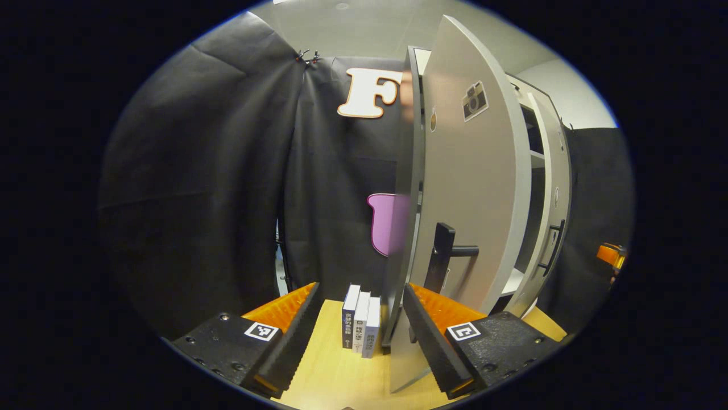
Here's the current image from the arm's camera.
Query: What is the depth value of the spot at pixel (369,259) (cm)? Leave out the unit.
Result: 71.0
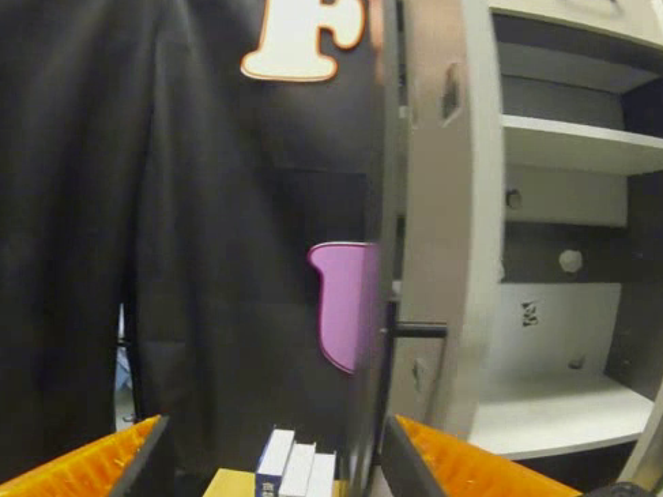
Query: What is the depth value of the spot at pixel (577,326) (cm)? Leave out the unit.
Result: 70.2
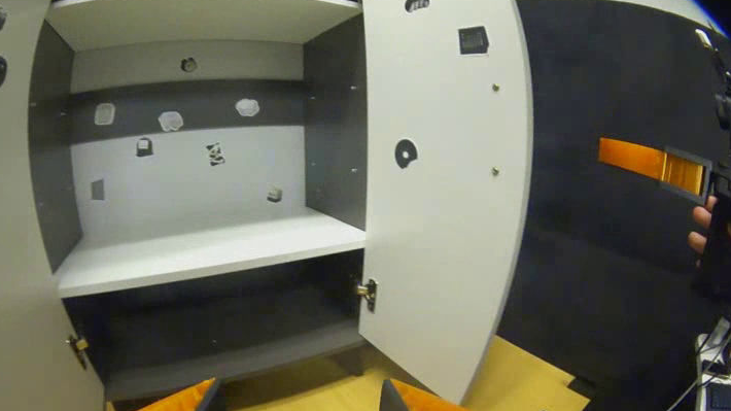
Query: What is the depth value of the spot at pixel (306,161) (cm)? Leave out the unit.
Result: 71.1
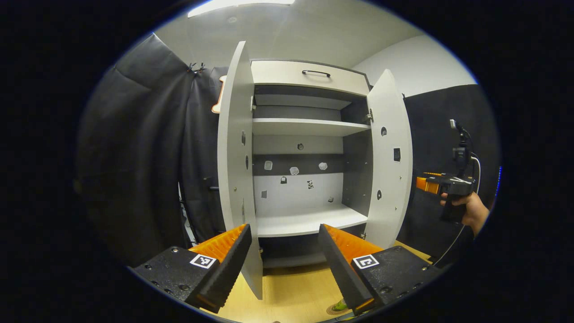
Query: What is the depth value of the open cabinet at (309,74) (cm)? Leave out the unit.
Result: 46.3
